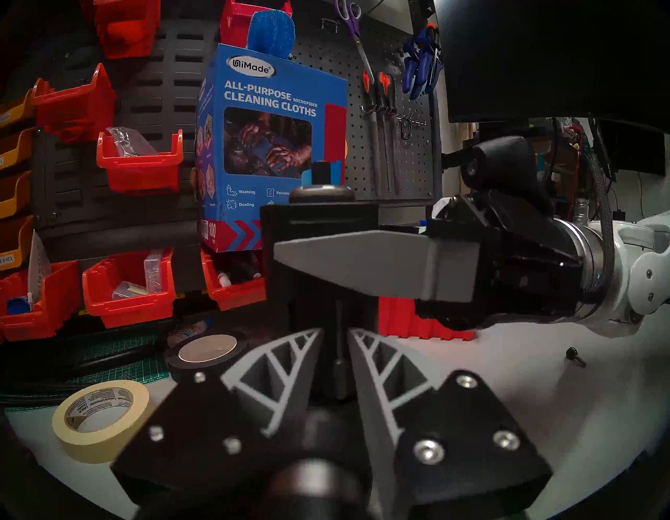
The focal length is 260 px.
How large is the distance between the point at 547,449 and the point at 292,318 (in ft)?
0.778

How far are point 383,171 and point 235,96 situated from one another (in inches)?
17.62

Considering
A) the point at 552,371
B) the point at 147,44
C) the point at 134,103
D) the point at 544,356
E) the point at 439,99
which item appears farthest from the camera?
the point at 439,99

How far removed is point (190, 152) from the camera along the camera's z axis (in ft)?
1.410

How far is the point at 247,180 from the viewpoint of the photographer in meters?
0.288

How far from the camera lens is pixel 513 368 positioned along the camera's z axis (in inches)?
11.14

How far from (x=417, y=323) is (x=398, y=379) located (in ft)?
1.017

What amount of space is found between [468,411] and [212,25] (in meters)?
0.666

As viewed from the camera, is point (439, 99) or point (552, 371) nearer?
point (552, 371)

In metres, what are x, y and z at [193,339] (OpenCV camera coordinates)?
(-0.214, 0.118, 0.367)

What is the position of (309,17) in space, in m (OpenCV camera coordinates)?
(-0.057, -0.563, 0.497)

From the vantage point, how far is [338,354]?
0.429ft

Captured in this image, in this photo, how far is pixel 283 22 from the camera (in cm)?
26.2

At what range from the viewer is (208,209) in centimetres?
31.8

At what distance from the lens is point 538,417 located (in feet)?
0.654

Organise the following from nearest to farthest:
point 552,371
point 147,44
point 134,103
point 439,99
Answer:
point 552,371 → point 147,44 → point 134,103 → point 439,99

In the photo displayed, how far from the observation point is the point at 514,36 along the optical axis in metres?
0.402

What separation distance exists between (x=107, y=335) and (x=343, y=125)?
56.9cm

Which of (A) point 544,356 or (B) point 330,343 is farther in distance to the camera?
(A) point 544,356

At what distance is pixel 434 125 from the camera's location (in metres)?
0.724

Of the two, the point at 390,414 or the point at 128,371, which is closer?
the point at 390,414

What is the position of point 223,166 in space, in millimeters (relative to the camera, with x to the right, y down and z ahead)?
(-123, -106, 272)
